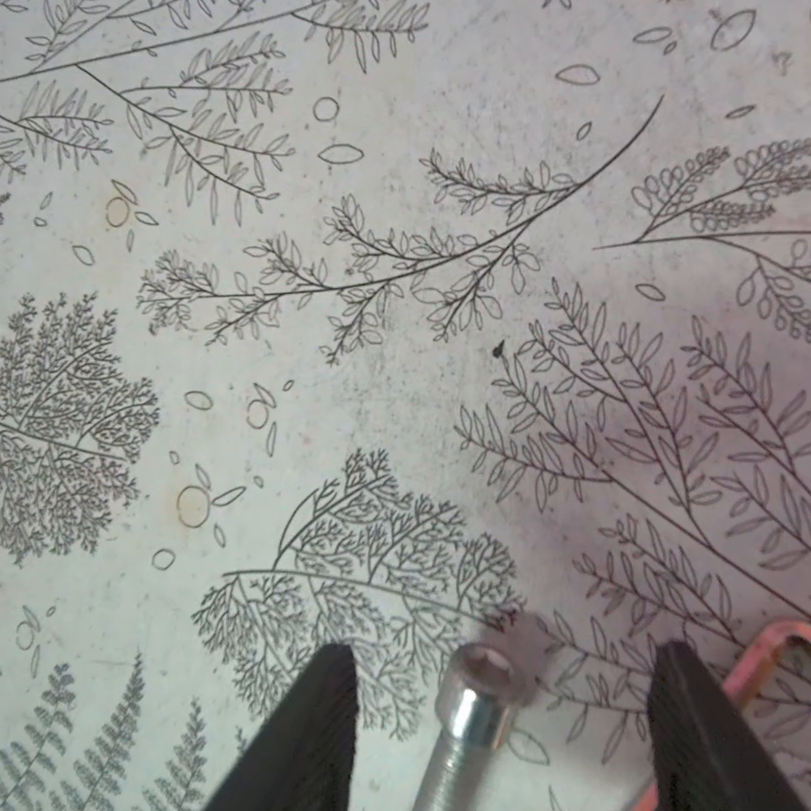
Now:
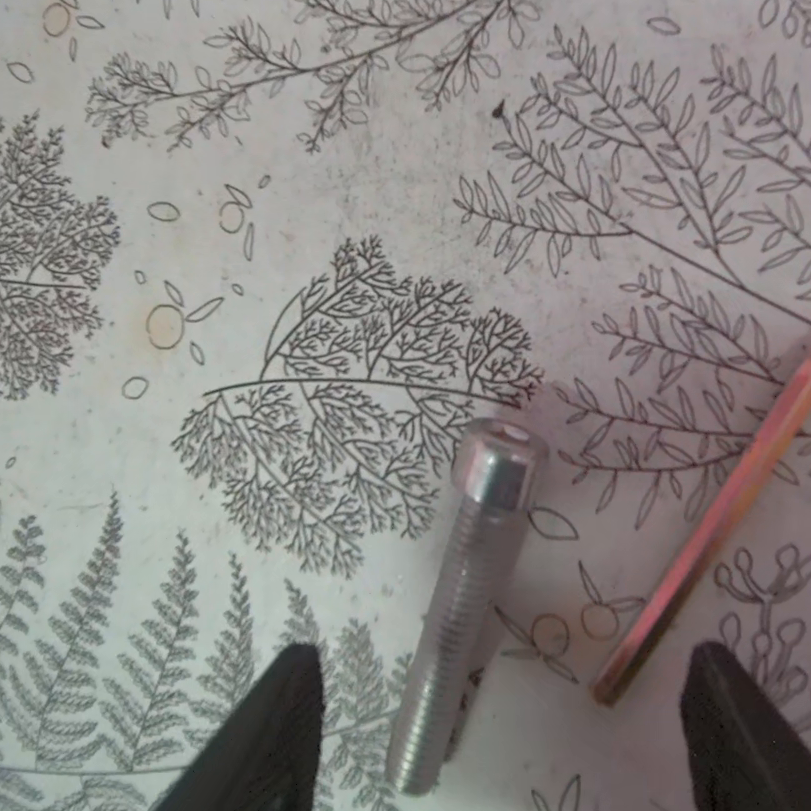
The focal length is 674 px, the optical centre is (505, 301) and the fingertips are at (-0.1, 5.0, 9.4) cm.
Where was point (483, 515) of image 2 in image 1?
[461, 749]
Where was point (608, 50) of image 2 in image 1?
[599, 307]
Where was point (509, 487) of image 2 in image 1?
[485, 726]
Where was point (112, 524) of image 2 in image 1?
[135, 683]
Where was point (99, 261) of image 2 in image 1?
[140, 437]
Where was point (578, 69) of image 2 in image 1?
[572, 321]
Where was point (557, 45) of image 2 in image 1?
[554, 296]
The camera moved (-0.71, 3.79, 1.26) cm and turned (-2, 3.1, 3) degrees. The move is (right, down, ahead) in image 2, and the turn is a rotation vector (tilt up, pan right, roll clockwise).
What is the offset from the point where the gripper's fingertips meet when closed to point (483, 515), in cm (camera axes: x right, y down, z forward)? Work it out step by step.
Match in image 1: (461, 749)
Lens distortion: small, but non-square pixels can throw off triangulation
Depth ~ 10.9 cm
Right of the camera ~ -0.4 cm
Down from the camera ~ 3.2 cm
Offset = (right, down, depth) - fingertips = (-0.4, 3.2, 10.9) - (-0.1, 5.0, 9.4) = (-0.3, -1.8, 1.5) cm
Would the fingertips close on that exact spot? no
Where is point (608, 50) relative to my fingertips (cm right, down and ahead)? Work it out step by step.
Match in image 1: (599, 307)
Lens distortion: small
With the camera's turn undone = (599, 307) rotated by (2, -3.1, -3) degrees = (562, 280)
Parallax in y = 280 - 50 = 230 px
Pixels from centre = 280 - 301 = -21 px
Depth = (focal length * move down - pixels from centre * move ahead) / parallax = (674 * 3.79 - (-21) * 1.26) / 230 = (2554.46 - (-26.46)) / 230 = 2580.92 / 230 = 11.2 cm
Right of the camera ~ 1.7 cm
Down from the camera ~ -3.9 cm
Offset = (right, down, depth) - fingertips = (1.7, -3.9, 11.2) - (-0.1, 5.0, 9.4) = (1.8, -8.9, 1.8) cm
Would the fingertips close on that exact spot? no
